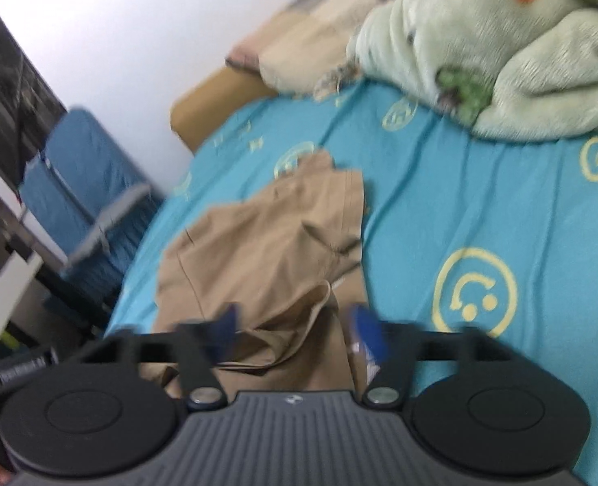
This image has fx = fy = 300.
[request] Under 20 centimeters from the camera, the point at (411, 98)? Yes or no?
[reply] No
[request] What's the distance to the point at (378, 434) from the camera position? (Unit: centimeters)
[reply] About 4.6 centimeters
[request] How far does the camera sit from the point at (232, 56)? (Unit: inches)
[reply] About 30.3 inches
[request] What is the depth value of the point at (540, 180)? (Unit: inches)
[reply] About 7.6 inches
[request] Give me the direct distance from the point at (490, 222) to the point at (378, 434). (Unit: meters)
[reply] About 0.221 meters
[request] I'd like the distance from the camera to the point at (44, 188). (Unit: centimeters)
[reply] About 111.7 centimeters
